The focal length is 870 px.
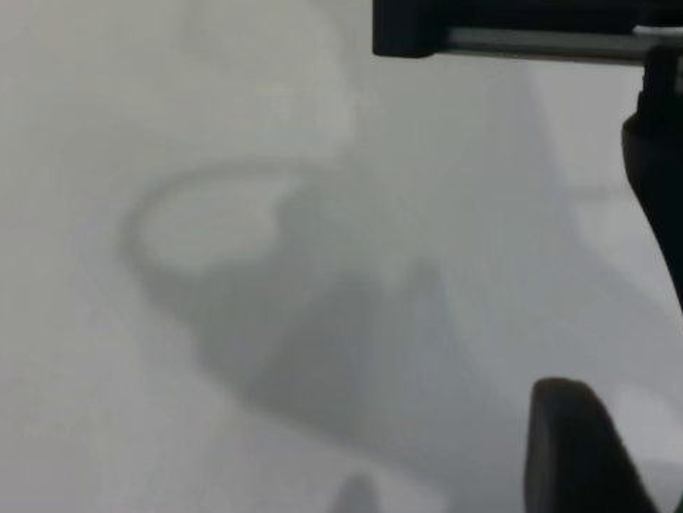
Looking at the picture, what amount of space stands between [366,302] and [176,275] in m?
0.051

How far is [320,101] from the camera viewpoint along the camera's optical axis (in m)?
0.259

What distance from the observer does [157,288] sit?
0.231 m

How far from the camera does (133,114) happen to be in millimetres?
250

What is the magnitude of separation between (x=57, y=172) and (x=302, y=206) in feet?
0.222

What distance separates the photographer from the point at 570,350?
0.237 m

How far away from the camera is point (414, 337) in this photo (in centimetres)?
23.3

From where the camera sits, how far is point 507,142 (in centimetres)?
25.9

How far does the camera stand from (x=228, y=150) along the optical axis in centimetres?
24.9

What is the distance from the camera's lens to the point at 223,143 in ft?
0.820

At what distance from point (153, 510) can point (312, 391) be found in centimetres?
4.8

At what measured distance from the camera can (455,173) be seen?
25.4 centimetres

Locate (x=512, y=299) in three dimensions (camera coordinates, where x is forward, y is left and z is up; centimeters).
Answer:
(24.1, -4.8, -1.2)

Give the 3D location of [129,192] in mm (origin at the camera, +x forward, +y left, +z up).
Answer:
(241, 58, 18)

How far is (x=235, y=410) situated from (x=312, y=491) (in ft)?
0.091

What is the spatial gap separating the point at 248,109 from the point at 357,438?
101 mm

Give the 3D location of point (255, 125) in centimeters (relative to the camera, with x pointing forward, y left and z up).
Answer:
(25.3, 2.5, 3.8)

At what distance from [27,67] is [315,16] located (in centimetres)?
8.6
